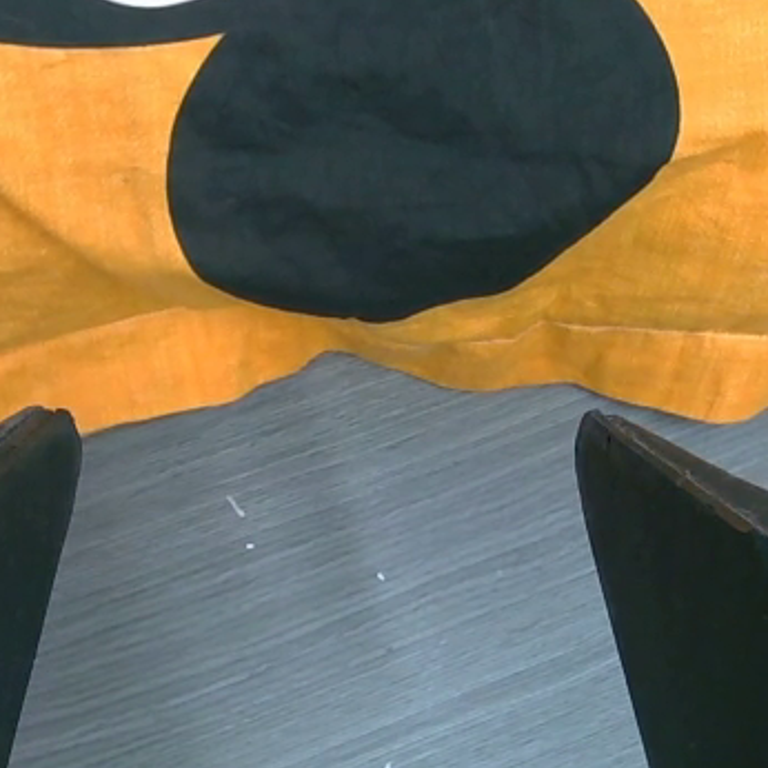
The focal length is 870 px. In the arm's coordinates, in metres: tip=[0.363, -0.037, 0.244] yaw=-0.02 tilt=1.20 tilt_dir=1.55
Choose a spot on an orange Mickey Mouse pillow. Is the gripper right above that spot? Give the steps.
Orange Mickey Mouse pillow: at (107, 105)
Where the gripper would land: (327, 540)
Offset right in the picture ≈ -0.066 m
Offset up in the picture ≈ 0.115 m
Picture right, in the arm's axes = (cos(yaw), sin(yaw)) = (cos(-0.02), sin(-0.02)) = (1.000, -0.020)
Picture up, in the arm's axes = (-sin(yaw), cos(yaw)) = (0.020, 1.000)
Move = offset right × picture right + offset up × picture up = -0.066 × (1.000, -0.020) + 0.115 × (0.020, 1.000) = (-0.064, 0.116) m
New position = tip + move = (0.363, -0.037) + (-0.064, 0.116) = (0.299, 0.079) m
Distance to move = √((-0.064)² + 0.116²) = 0.132 m
Lined up (within 0.02 m)? 0.132 ≥ 0.02, so no
